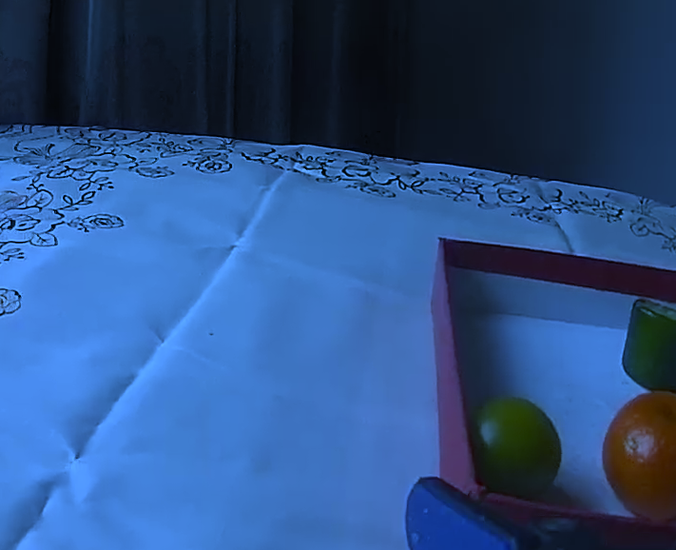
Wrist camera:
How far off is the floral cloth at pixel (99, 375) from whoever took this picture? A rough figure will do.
Roughly 26 cm from the viewpoint.
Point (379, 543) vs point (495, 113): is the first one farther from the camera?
No.
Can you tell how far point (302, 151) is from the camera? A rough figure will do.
It's 59 cm away.
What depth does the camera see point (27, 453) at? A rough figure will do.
21 cm from the camera.
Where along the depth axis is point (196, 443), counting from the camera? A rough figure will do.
Estimated at 23 cm.
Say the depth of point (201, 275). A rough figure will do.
Point (201, 275) sits about 35 cm away.
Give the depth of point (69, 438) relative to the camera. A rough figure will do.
22 cm from the camera.
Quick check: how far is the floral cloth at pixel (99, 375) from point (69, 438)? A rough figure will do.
The distance is about 4 cm.
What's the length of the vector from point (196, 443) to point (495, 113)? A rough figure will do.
Looks like 109 cm.
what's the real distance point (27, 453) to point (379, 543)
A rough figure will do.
12 cm or so.
